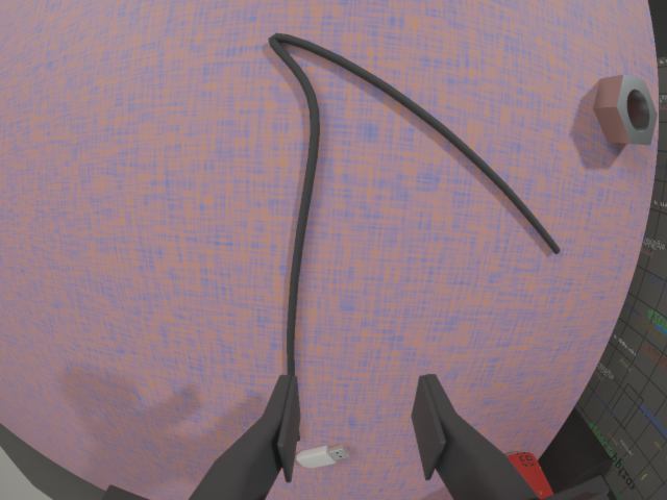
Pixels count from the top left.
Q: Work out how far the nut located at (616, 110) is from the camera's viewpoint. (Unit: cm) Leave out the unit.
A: 10.2
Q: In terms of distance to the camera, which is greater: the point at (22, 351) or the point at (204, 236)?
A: point at (22, 351)
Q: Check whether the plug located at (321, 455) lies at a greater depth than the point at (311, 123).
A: yep
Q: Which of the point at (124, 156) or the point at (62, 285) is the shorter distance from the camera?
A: point at (124, 156)
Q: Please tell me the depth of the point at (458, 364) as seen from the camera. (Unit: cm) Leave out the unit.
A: 16.9
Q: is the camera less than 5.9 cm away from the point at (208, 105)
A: nope
